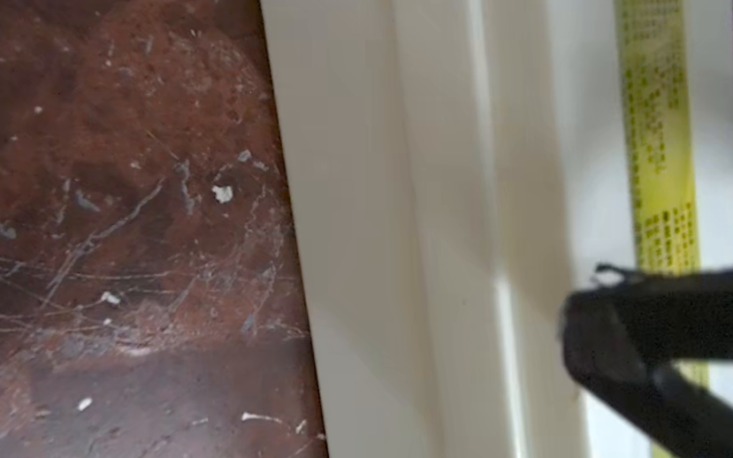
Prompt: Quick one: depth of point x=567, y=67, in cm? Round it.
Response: 11 cm

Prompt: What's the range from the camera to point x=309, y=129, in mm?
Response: 165 mm

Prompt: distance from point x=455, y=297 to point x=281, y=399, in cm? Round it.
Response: 8 cm

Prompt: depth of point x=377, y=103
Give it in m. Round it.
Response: 0.14 m

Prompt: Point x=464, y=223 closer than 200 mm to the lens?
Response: Yes

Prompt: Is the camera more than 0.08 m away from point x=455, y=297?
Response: Yes

